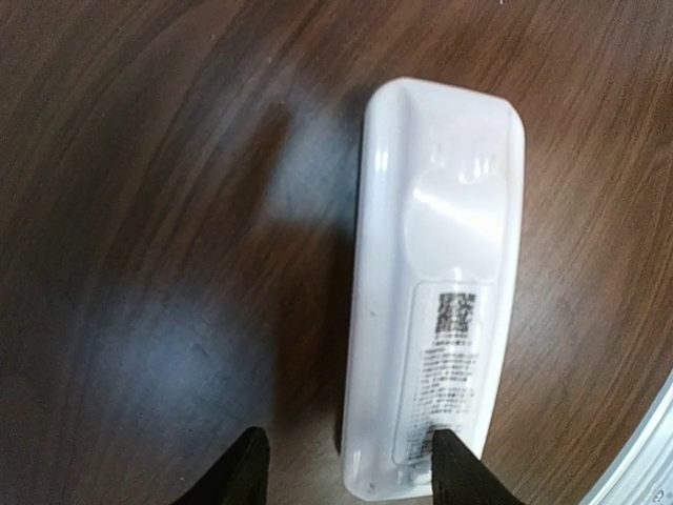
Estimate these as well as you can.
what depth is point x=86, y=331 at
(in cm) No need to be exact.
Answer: 10 centimetres.
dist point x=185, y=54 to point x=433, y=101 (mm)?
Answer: 81 millimetres.
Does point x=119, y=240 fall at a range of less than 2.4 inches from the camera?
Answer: No.
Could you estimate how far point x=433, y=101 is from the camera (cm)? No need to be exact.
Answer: 9 centimetres.
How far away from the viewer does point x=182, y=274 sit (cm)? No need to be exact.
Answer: 10 centimetres.
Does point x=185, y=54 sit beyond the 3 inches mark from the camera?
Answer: Yes.
